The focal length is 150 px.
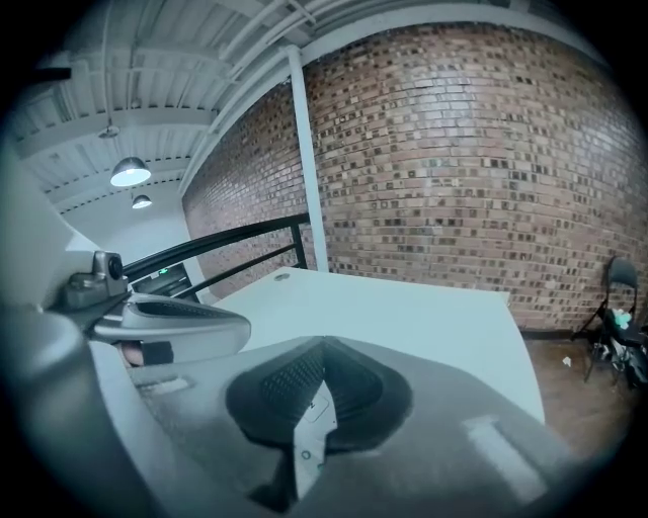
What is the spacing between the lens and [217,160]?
5.978 feet

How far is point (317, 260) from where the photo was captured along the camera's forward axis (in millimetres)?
1225

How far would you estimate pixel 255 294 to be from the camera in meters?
0.491

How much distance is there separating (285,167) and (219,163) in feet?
4.896

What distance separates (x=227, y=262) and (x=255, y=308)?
2.838m

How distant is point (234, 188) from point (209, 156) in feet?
3.621

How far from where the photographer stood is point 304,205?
1300 mm

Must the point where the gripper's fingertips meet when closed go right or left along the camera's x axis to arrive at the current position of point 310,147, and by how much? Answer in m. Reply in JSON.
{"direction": "left", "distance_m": 0.109}

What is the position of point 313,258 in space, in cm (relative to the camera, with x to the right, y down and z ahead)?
(-12.8, -0.1, 144.4)

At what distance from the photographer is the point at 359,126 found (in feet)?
2.730

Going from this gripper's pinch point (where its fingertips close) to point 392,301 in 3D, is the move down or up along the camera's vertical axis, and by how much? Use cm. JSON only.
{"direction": "down", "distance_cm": 6.0}

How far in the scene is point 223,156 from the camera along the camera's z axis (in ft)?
5.605

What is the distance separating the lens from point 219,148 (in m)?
1.710

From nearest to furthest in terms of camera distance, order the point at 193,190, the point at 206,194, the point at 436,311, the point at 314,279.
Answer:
1. the point at 436,311
2. the point at 314,279
3. the point at 206,194
4. the point at 193,190

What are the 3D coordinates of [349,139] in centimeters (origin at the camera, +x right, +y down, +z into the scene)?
(15.9, -83.0, 89.8)

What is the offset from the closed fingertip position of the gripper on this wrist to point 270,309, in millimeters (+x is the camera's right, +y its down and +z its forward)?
(-155, 93, 309)

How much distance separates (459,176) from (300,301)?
1051 millimetres

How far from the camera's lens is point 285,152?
119.8 centimetres

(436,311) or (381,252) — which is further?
(381,252)

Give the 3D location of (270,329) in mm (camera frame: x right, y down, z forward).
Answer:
(-136, 172, 341)

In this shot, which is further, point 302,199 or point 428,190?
point 302,199

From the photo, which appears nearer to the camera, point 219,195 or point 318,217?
point 318,217

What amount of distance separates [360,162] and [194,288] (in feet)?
4.049

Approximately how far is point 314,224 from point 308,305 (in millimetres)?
803

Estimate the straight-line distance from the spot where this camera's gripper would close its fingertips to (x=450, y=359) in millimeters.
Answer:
258

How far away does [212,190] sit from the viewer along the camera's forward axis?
2.165 meters

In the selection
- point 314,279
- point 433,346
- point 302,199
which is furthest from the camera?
point 302,199
